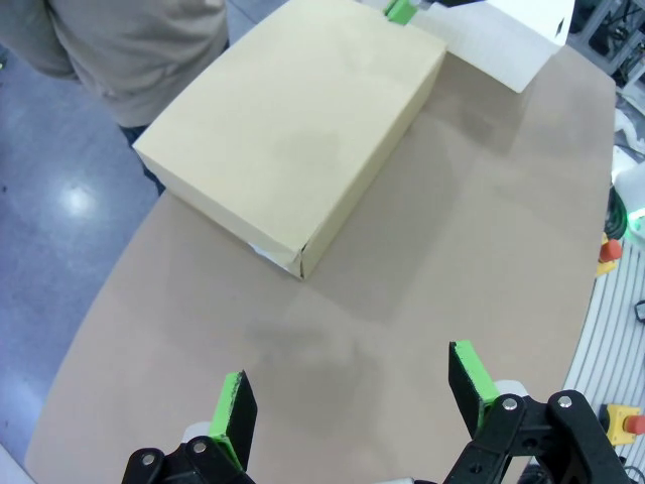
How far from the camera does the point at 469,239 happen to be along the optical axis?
1.500ft

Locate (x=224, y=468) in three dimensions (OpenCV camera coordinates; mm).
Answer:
(-27, 52, 80)

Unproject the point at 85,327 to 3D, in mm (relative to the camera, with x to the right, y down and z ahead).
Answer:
(-317, 85, 393)

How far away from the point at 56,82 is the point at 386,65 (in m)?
2.17

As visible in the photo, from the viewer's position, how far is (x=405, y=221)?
1.499ft

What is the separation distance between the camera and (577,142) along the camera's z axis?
0.52 m

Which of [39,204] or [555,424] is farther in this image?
[39,204]

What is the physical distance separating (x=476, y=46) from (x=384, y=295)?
17.46 inches

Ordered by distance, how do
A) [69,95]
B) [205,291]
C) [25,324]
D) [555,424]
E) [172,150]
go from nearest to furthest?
[555,424]
[172,150]
[205,291]
[25,324]
[69,95]

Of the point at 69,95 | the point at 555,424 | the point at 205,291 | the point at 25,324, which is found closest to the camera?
the point at 555,424

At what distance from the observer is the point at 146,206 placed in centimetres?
135.4

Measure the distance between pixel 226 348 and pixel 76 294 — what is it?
124.4cm

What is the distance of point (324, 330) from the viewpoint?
415 mm

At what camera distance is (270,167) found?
33.2 centimetres

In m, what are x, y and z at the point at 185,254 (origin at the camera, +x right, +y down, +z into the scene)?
(-0.178, -0.009, 0.426)

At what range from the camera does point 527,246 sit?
1.513 feet

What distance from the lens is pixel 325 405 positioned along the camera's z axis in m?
0.39

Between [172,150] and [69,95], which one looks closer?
[172,150]

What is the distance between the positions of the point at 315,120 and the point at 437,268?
0.23 m

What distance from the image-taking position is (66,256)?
127.4 centimetres

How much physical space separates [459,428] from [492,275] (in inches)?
7.85

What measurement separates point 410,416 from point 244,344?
212 mm

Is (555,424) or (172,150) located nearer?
(555,424)
